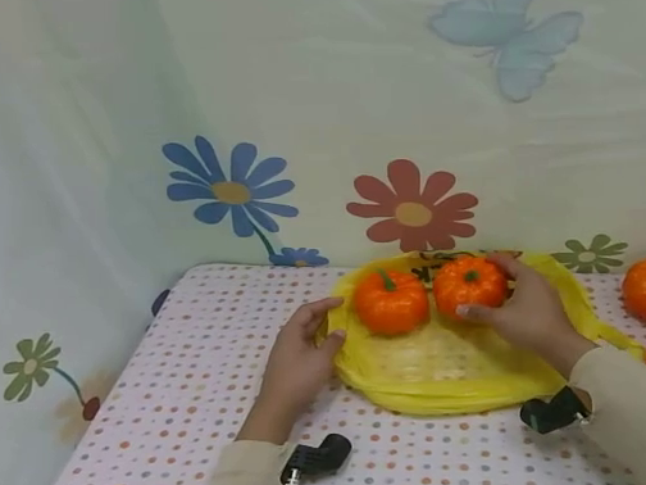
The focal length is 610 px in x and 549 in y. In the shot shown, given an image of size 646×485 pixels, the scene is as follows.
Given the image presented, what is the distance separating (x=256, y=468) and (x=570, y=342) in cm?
28.8

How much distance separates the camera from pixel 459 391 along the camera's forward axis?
1.920ft

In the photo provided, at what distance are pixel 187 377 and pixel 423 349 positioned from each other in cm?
26.2

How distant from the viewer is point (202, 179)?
2.360 feet

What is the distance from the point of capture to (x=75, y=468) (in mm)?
624

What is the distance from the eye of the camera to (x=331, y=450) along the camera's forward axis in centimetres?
55.3

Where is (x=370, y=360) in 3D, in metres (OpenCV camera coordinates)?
(0.052, 0.142, 0.659)

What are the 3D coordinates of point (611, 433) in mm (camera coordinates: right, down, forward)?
(225, 167, 445)

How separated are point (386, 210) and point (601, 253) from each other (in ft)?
0.842

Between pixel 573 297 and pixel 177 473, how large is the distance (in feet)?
1.435

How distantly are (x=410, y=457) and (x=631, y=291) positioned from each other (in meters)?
0.309

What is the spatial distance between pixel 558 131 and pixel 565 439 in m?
0.323

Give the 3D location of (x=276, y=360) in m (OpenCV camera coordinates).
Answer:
(-0.043, 0.127, 0.600)

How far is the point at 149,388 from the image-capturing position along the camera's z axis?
0.694 meters

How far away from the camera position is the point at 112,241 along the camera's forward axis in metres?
0.727

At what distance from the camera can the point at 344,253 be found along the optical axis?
77.4 cm

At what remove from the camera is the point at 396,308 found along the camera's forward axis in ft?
2.124

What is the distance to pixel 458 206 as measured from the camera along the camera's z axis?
65.7 cm
